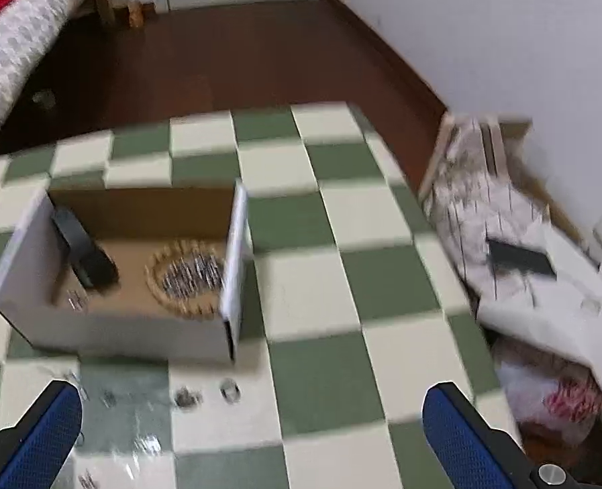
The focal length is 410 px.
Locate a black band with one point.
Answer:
[84, 247]

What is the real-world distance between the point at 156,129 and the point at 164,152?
2.00 inches

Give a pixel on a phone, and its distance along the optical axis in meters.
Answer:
(520, 261), 0.672 meters

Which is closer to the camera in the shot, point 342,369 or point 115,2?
point 342,369

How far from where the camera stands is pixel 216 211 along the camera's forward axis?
329mm

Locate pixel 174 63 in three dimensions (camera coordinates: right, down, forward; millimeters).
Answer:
(-481, -727, 1478)

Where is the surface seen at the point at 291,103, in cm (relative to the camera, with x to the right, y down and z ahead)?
(-2.3, -46.0, 130.0)

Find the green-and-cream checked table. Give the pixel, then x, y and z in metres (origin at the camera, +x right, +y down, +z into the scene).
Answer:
(322, 455), at (0.017, 0.140, 0.251)

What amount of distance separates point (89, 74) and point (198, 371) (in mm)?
1609

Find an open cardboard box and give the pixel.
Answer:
[121, 328]

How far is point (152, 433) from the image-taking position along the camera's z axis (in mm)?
249

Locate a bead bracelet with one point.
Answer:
(184,281)

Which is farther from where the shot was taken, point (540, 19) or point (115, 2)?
point (115, 2)

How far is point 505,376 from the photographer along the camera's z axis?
651 millimetres

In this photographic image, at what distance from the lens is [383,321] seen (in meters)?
0.320

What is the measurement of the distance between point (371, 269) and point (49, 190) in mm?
283

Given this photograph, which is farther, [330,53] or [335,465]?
[330,53]

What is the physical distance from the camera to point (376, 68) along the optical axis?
1.515 meters

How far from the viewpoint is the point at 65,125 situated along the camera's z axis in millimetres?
1201

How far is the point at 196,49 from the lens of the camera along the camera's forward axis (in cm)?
156.7

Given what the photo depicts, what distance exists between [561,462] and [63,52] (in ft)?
7.765

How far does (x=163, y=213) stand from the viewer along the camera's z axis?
32.8 centimetres

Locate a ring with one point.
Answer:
[229, 392]
